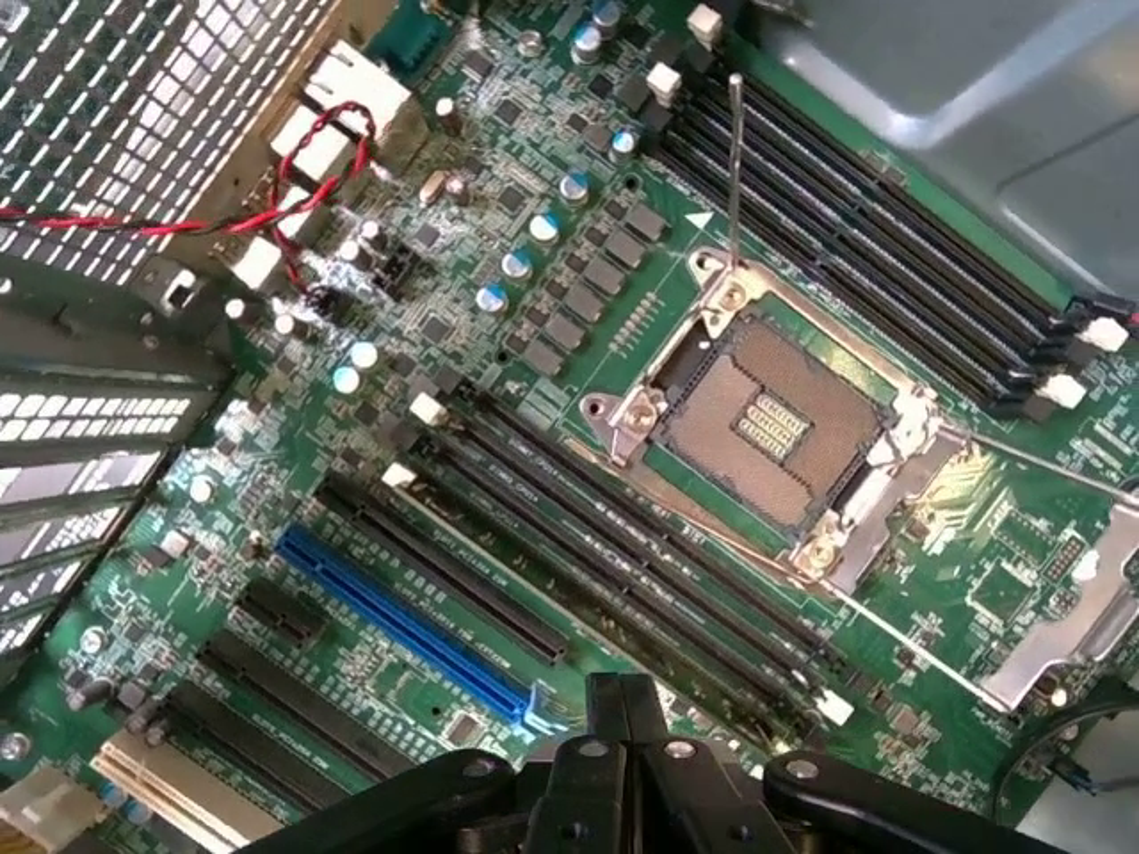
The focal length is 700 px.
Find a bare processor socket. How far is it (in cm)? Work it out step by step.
Position in the image: (769, 424)
Opposite edges: (697, 370), (846, 479)
Apparent span = sqrt((846 - 697)^2 + (479 - 370)^2) = 185 px
Real span: about 5.8 cm
Distance from the camera = focal length * real span / apparent span = 700 * 5.8 / 185 = 21.9 cm
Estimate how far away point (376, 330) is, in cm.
21.7
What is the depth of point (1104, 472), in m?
0.22
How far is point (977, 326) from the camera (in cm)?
21.8
